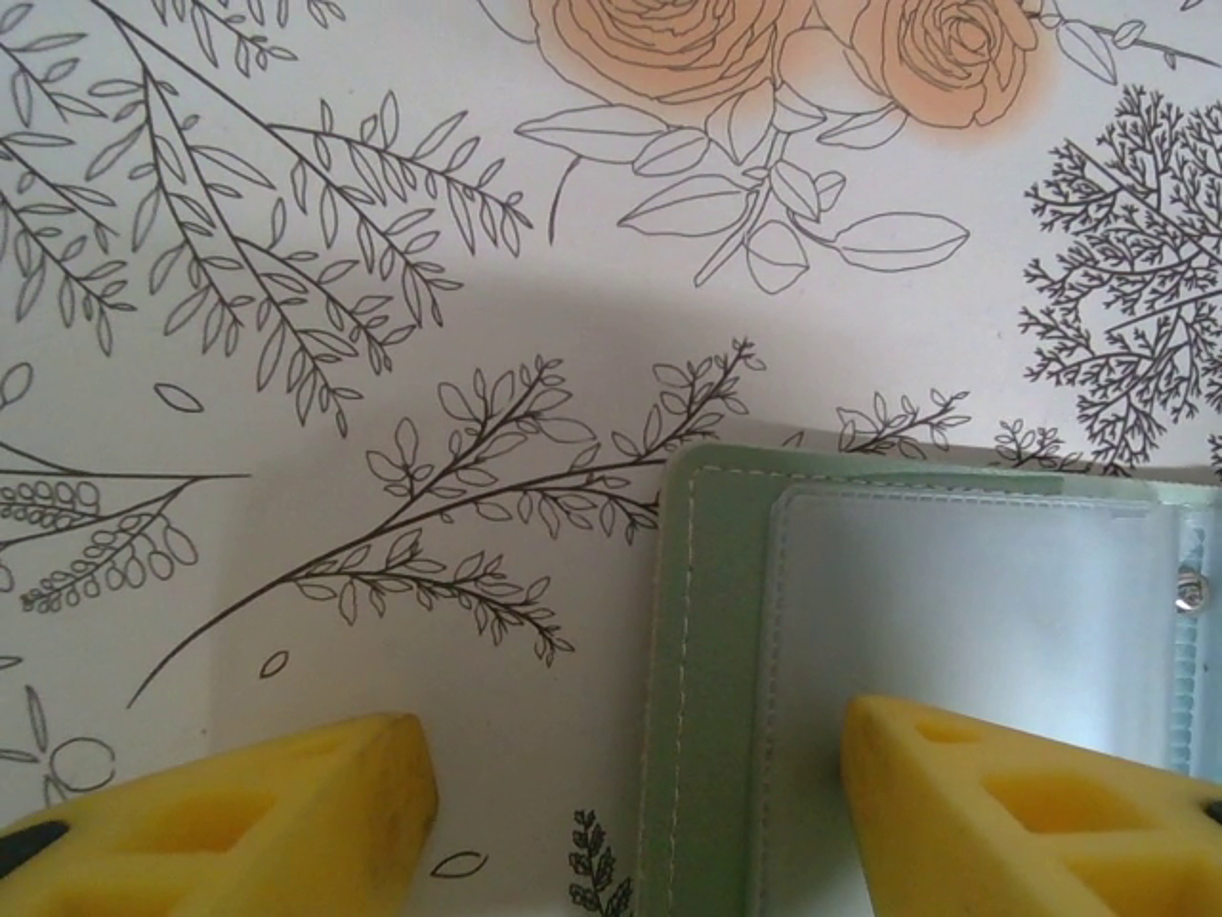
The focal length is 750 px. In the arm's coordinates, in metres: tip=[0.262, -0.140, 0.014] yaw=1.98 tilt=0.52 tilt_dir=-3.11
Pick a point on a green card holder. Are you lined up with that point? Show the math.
Green card holder: at (1007, 597)
Going straight down, the gripper lands at: (626, 723)
Gap right in the image ≈ 0.054 m
Gap up in the image ≈ 0.015 m
Image right, in the arm's axes = (cos(yaw), sin(yaw)) = (cos(1.98), sin(1.98)) = (-0.398, 0.917)
Image up, in the arm's axes = (-sin(yaw), cos(yaw)) = (-0.917, -0.398)
Move = gap right × image right + gap up × image up = 0.054 × (-0.398, 0.917) + 0.015 × (-0.917, -0.398) = (-0.035, 0.044) m
New position = tip + move = (0.262, -0.140) + (-0.035, 0.044) = (0.227, -0.096) m
Distance to move = √((-0.035)² + 0.044²) = 0.056 m
Lined up (within 0.02 m)? 0.056 ≥ 0.02, so no
